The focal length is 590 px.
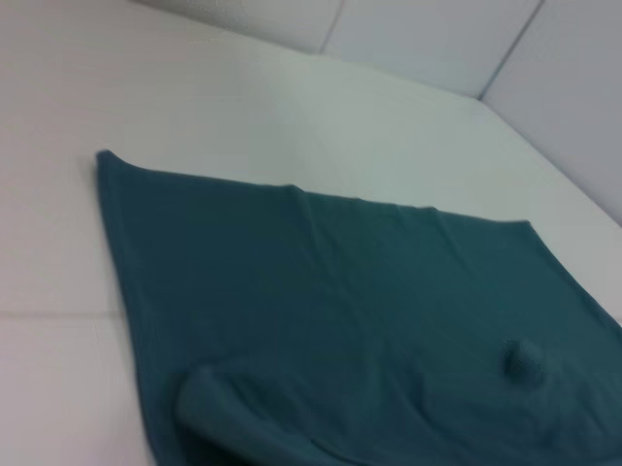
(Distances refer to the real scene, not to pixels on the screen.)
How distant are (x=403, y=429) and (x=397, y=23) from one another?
0.768 metres

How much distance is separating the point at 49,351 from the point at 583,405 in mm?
410

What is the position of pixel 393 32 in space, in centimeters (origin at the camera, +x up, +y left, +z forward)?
(34.0, -14.7, 99.0)

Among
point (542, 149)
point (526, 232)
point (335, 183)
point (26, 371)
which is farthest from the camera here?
point (542, 149)

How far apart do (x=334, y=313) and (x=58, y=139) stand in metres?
0.261

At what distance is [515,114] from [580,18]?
18.6 cm

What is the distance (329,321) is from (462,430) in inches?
4.60

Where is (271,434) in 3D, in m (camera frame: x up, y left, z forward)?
(-0.113, 0.019, 0.339)

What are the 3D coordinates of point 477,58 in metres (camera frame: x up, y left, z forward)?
(0.328, -0.318, 1.096)

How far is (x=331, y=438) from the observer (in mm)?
355

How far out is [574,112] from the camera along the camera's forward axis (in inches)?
39.74

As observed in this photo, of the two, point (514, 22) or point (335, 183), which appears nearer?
point (335, 183)

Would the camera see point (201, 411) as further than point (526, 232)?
No

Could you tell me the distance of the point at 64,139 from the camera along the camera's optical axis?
483mm

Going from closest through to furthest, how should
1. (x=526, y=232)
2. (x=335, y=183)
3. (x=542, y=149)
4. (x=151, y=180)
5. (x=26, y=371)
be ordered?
1. (x=26, y=371)
2. (x=151, y=180)
3. (x=335, y=183)
4. (x=526, y=232)
5. (x=542, y=149)

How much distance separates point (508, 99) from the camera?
1116 mm

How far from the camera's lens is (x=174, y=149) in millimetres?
541

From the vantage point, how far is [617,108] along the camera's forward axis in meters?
0.950

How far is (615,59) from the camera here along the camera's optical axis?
0.956 meters

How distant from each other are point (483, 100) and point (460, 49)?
0.136m

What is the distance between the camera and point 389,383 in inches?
16.26

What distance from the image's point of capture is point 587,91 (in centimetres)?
99.3

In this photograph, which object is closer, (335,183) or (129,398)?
(129,398)
